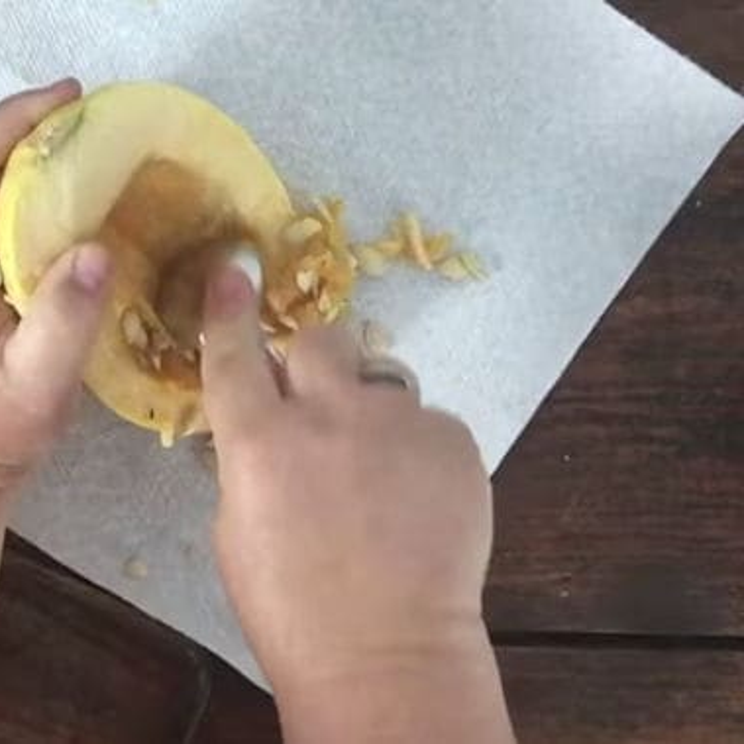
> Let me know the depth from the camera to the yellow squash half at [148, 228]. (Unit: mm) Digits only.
1055
